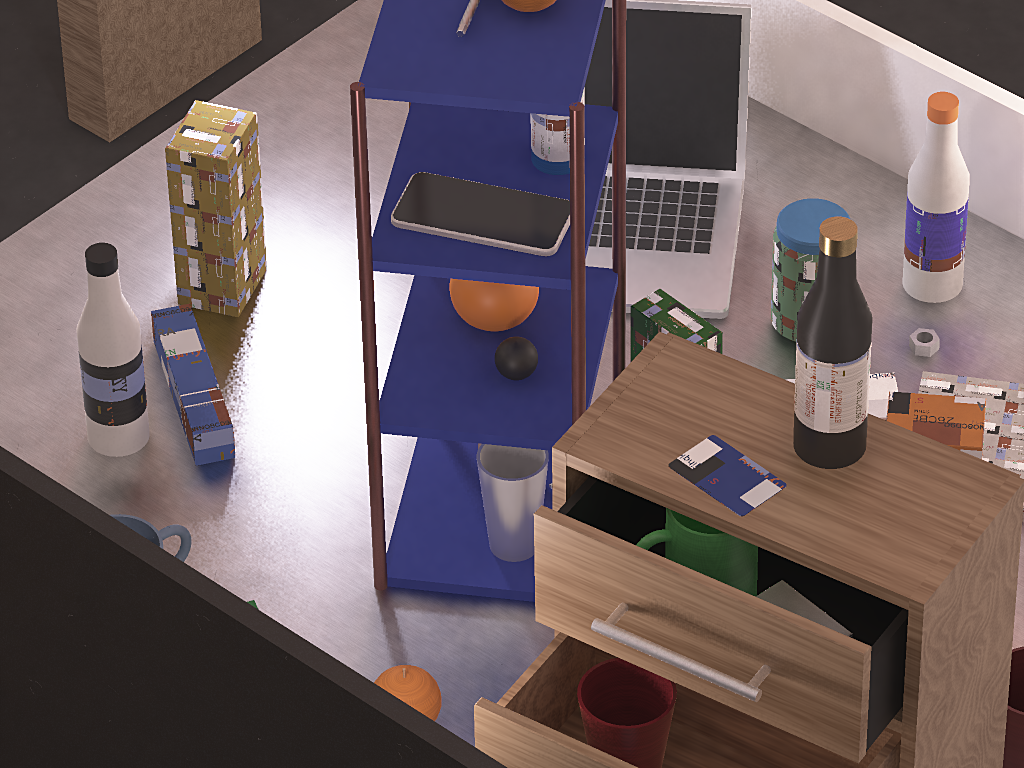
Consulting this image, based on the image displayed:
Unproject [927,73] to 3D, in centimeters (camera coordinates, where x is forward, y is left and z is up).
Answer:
(467.8, -41.6, 31.1)

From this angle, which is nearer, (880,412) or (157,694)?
(157,694)

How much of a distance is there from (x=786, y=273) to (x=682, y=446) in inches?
28.64

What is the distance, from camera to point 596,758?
12.449ft

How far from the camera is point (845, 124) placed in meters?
4.807

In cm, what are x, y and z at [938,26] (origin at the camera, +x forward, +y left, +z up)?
(597.0, -54.5, 45.7)

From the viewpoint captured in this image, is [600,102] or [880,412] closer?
[880,412]

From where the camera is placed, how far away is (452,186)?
4145 millimetres

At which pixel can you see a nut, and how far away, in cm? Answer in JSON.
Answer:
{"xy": [924, 347], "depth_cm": 457.0}

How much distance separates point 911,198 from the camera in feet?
14.992

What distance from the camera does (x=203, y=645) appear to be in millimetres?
3782

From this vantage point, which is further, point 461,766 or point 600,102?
point 600,102

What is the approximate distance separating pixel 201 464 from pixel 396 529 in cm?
21.6

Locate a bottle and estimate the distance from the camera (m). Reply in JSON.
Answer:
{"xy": [833, 356], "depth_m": 3.735}

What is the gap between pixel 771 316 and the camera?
460.7 cm

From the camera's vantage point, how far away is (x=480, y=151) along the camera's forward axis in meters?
4.194

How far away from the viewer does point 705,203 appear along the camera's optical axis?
4.737 metres

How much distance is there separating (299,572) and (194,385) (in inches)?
9.67

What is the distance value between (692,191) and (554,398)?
577 millimetres
